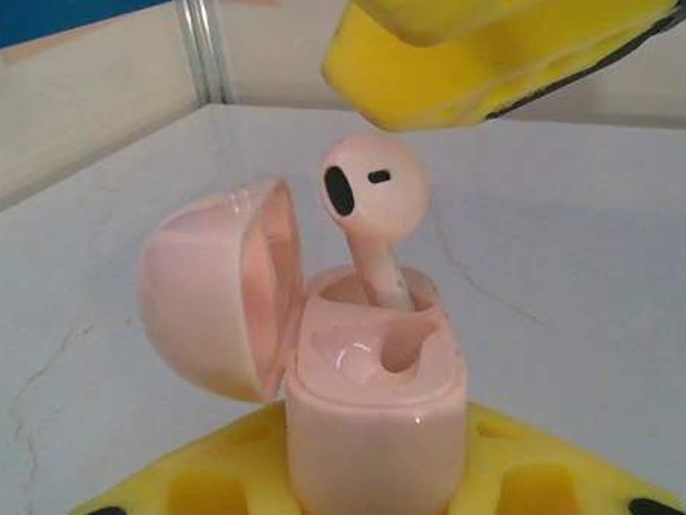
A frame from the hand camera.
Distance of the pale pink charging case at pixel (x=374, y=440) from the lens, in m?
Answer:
The depth is 0.064 meters.
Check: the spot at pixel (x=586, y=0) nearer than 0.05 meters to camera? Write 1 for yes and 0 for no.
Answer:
0
